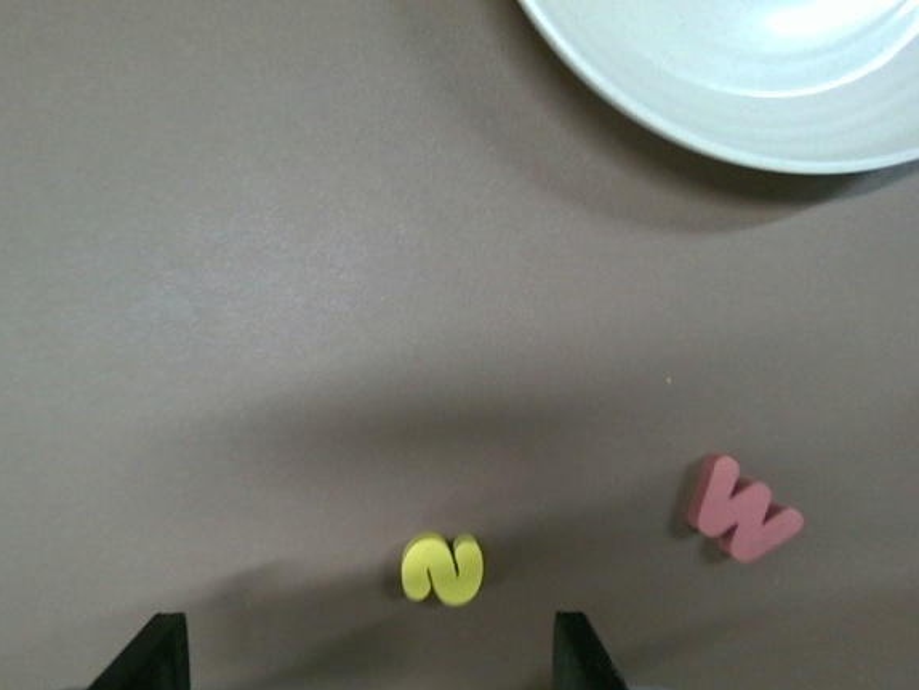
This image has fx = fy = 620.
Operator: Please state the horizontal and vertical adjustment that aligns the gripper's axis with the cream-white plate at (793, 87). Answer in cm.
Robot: Go 12.5 centimeters to the right and 15.1 centimeters up.
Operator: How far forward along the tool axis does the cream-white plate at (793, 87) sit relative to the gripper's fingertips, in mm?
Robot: 34 millimeters in the pointing direction.
